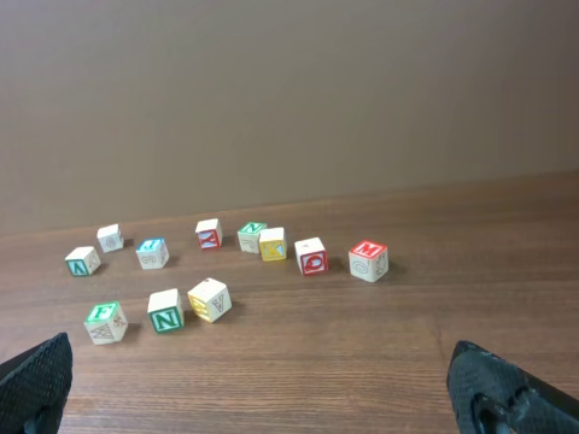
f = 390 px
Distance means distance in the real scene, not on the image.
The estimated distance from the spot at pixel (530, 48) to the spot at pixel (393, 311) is 40.0 cm.
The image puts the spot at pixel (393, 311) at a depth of 38.0 cm.
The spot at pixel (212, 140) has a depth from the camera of 60.4 cm.
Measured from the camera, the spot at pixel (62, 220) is 68.6 cm away.
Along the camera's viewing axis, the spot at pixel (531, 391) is 7.2 cm out.
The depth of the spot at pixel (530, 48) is 52.4 cm.
